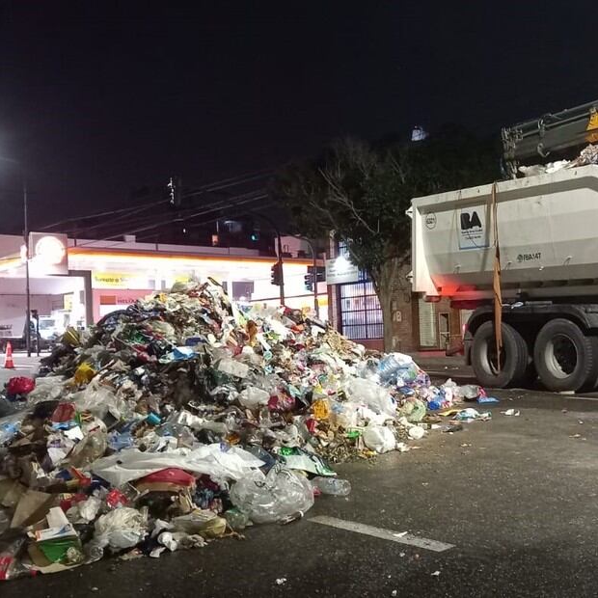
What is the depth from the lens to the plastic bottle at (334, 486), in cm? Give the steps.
Edge pixels: (312, 485), (351, 487)
Actual size across the view: about 25.7 cm
Size in pixels = sqrt((351 - 312)^2 + (487 - 485)^2) = 39 px
Focal length: about 740 px
Depth = focal length * actual size / size in pixels = 740 * 25.7 / 39 = 487.6 cm
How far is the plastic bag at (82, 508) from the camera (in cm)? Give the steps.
Edge pixels: (70, 520), (102, 501)
Actual size across the view: about 19.7 cm
Size in pixels = sqrt((102 - 70)^2 + (520 - 501)^2) = 37 px
Depth = focal length * actual size / size in pixels = 740 * 19.7 / 37 = 394.0 cm
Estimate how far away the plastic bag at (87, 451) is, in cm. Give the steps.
Edge pixels: (71, 464), (106, 433)
Actual size across the view: about 28.9 cm
Size in pixels = sqrt((106 - 71)^2 + (464 - 433)^2) = 47 px
Depth = focal length * actual size / size in pixels = 740 * 28.9 / 47 = 455.0 cm
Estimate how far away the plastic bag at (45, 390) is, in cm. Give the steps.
Edge pixels: (28, 394), (65, 386)
Actual size across the view: about 31.4 cm
Size in pixels = sqrt((65 - 28)^2 + (394 - 386)^2) = 38 px
Depth = focal length * actual size / size in pixels = 740 * 31.4 / 38 = 611.5 cm
